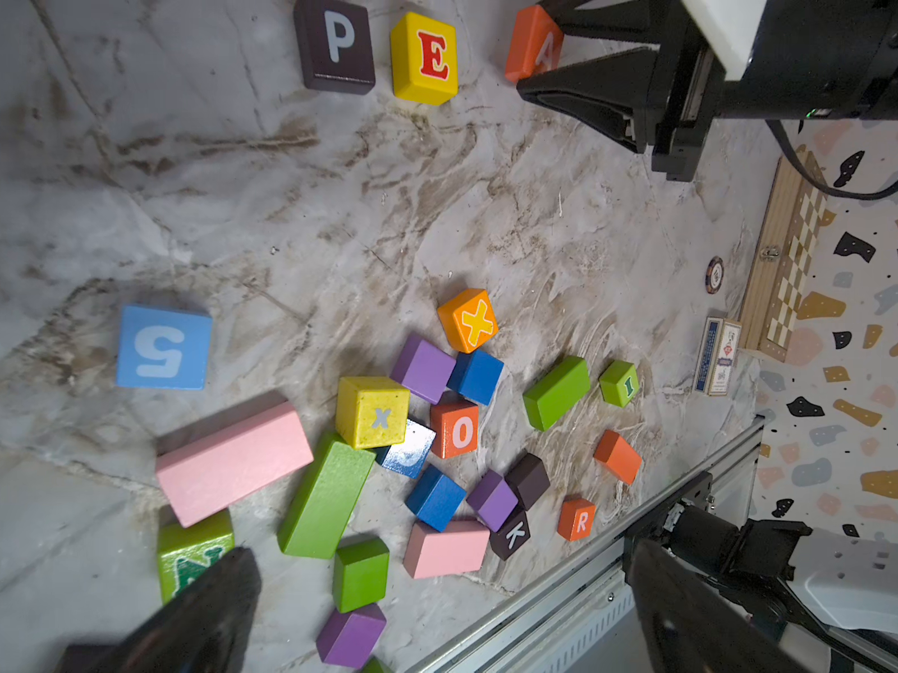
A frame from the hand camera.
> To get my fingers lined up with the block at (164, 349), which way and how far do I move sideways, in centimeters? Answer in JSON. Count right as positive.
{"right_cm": -11.3}
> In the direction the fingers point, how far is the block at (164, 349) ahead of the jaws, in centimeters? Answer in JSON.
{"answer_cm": 7.4}
